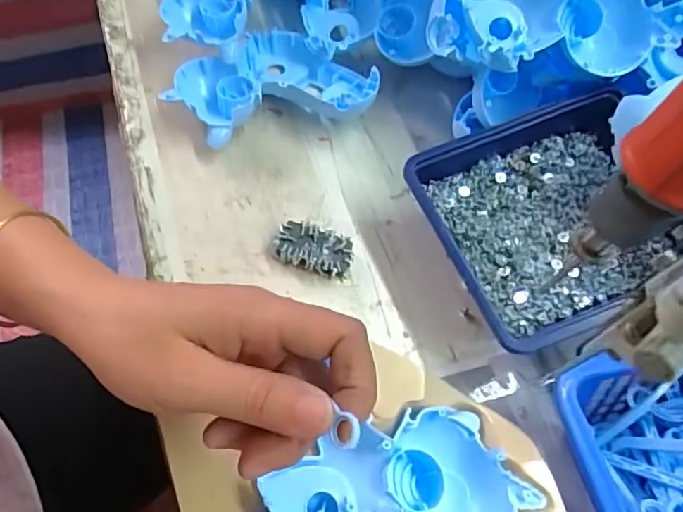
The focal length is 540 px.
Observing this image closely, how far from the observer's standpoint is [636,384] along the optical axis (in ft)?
1.074

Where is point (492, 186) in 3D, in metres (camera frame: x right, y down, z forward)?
(0.102, -0.050, 0.391)

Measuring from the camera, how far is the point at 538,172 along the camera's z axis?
0.392m

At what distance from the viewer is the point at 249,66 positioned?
0.445 meters

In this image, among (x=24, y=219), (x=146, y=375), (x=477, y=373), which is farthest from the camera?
(x=477, y=373)

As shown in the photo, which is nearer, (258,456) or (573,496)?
(258,456)

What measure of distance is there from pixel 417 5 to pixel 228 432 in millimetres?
369

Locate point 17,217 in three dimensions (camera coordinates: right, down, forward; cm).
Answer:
(-16.8, -1.9, 25.7)

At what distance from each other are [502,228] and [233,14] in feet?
0.881

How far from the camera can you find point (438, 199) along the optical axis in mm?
374

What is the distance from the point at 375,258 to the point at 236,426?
0.630 feet

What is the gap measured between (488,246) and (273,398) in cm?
21.7

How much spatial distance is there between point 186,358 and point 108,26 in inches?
15.24

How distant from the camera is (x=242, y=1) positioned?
416 mm

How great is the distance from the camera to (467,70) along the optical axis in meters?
0.457

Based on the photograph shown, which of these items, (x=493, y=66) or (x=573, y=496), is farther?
(x=493, y=66)

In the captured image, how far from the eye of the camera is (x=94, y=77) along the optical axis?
120.9 cm

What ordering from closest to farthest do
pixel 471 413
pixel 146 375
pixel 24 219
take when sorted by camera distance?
pixel 146 375 → pixel 24 219 → pixel 471 413

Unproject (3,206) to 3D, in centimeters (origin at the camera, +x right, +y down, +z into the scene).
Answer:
(-18.1, -2.6, 26.4)

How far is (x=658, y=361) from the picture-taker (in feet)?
0.398

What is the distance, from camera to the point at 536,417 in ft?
1.174

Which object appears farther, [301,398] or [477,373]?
[477,373]

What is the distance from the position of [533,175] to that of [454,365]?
143 mm
